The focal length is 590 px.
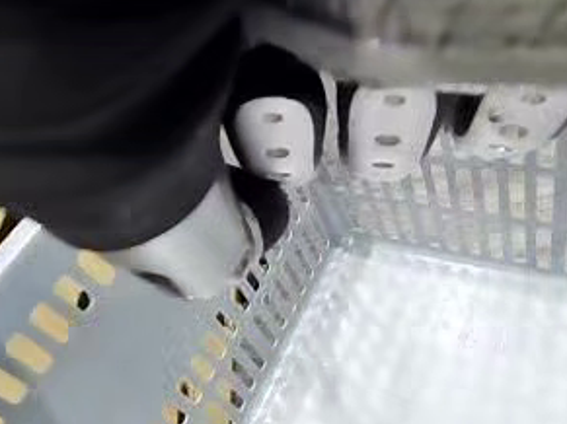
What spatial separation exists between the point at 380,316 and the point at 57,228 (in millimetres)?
317

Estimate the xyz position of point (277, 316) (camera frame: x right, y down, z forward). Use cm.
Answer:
(-0.4, 6.4, 36.6)

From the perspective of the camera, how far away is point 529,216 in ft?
1.065

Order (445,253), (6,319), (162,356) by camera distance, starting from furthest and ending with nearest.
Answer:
(445,253) > (162,356) > (6,319)

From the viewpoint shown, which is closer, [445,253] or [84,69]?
[84,69]

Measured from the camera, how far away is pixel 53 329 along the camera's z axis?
0.734ft

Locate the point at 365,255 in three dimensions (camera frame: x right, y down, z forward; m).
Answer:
(0.055, 0.029, 0.399)

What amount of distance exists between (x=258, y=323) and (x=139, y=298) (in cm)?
10.4

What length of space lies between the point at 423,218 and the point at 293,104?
284 millimetres

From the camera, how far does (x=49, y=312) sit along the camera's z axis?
8.69 inches

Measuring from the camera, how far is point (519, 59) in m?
0.056

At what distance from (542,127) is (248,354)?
27.0cm

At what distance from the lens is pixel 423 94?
0.295 feet

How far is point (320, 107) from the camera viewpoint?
96mm

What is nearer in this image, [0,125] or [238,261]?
[0,125]

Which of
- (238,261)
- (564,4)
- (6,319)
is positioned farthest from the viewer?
(6,319)

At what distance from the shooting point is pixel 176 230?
8.6cm

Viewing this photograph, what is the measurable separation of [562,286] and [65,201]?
34.4cm

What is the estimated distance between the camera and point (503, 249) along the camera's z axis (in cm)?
35.8

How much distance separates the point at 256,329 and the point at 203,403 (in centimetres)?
5.2

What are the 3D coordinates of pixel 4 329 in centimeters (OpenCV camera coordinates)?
(-9.7, 4.1, 20.5)

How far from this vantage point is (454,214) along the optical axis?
347 mm

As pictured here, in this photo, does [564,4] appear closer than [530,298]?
Yes
